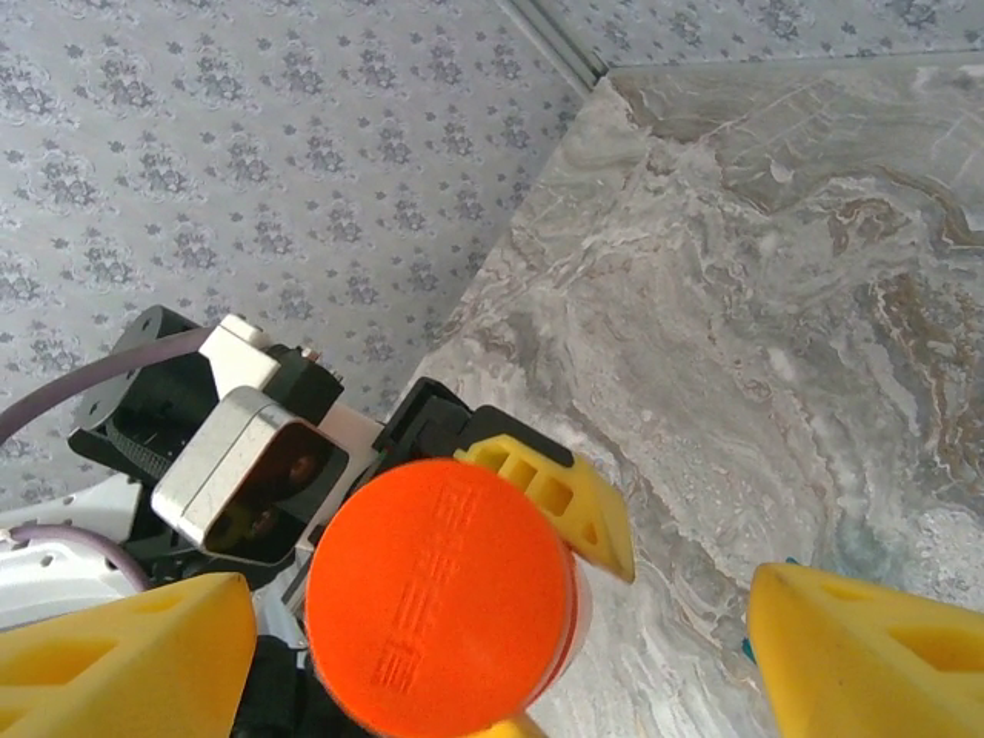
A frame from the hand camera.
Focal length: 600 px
Query: Quick sanity check: is the round cap at <442, 592> closer than 0.75 centimetres to the end effector tips?
Result: No.
